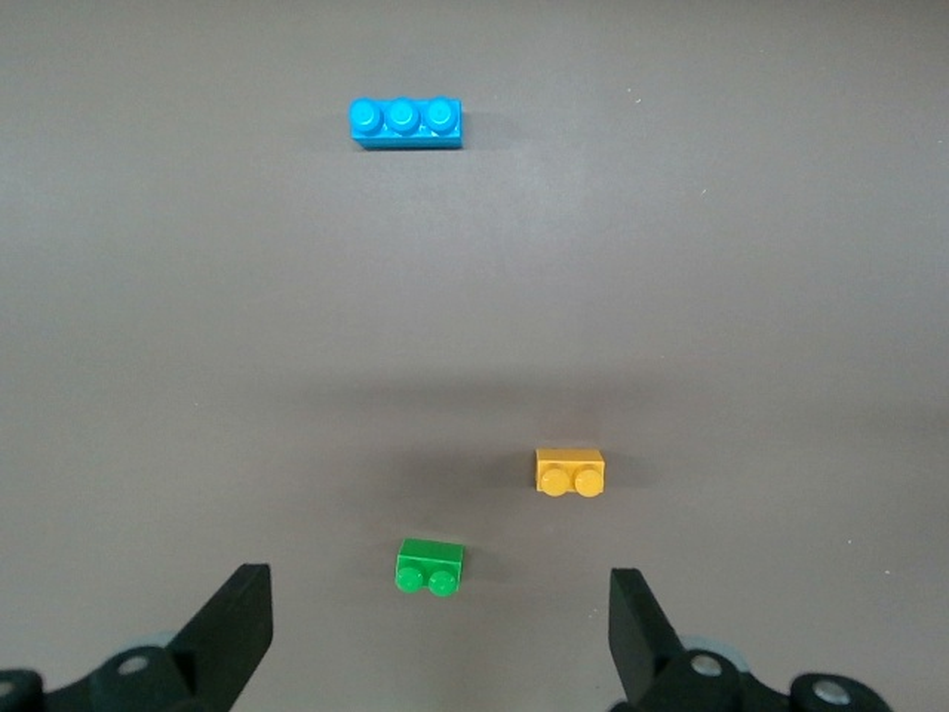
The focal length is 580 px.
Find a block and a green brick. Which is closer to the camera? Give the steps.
Block: pixel (401, 122), depth ≈ 48.0 cm
Green brick: pixel (430, 564), depth ≈ 55.6 cm
Depths: 48.0 < 55.6
Closer to the camera: block
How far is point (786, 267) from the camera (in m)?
0.537
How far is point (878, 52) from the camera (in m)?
0.502
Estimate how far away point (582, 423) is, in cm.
56.9
